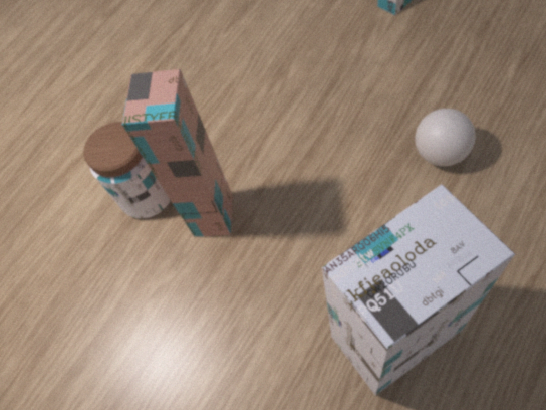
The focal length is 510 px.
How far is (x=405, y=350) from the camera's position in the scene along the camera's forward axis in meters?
0.329

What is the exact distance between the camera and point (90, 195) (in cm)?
57.1

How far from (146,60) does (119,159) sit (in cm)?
24.7

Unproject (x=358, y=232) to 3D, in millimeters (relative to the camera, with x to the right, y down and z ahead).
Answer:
(85, 27, 503)

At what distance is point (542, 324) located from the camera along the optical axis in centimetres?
43.8

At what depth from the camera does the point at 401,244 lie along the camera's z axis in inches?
12.22

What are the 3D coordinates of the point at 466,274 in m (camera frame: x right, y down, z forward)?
(0.113, 0.041, 0.296)

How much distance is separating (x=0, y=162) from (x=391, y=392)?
51.6 centimetres

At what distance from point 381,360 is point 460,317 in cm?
8.7

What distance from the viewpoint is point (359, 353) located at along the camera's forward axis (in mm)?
373

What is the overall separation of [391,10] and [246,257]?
0.365 m

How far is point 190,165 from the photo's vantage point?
16.09 inches

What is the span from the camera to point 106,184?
1.583 ft

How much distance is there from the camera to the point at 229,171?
56.1cm

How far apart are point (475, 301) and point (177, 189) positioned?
10.04 inches

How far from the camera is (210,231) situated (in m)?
0.515

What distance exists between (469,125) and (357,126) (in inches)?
4.81

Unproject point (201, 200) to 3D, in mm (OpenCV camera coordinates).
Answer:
(-65, -4, 459)

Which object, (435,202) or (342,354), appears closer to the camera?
(435,202)
